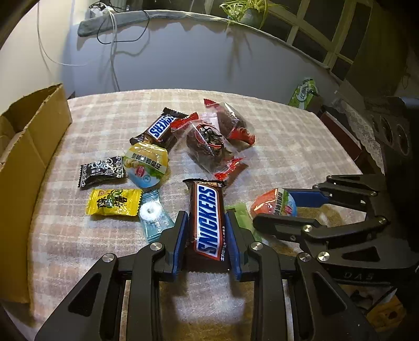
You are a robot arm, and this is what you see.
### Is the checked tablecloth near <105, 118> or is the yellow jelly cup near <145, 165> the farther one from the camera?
The checked tablecloth

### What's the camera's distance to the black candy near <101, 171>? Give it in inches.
About 5.0 inches

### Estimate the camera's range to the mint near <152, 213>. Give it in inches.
About 4.7 inches

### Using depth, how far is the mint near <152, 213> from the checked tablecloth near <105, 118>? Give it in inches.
About 6.4 inches

